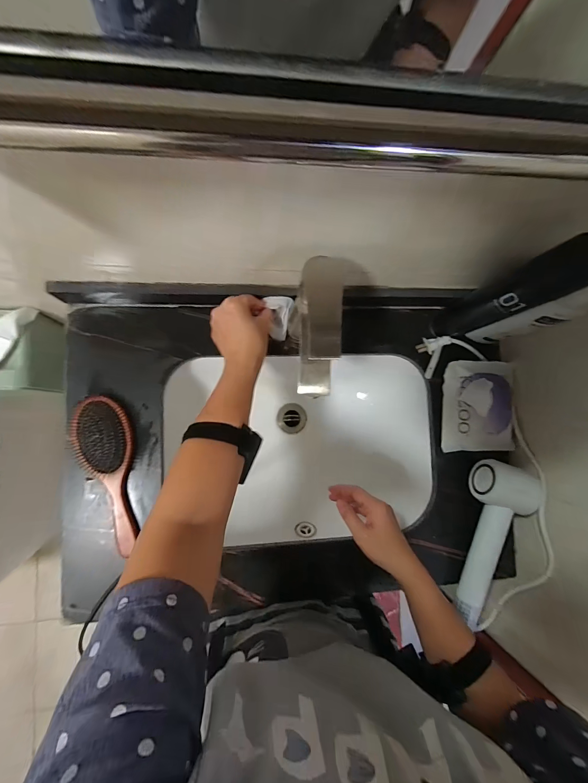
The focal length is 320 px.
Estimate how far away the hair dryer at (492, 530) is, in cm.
48.2
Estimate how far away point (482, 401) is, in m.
0.486
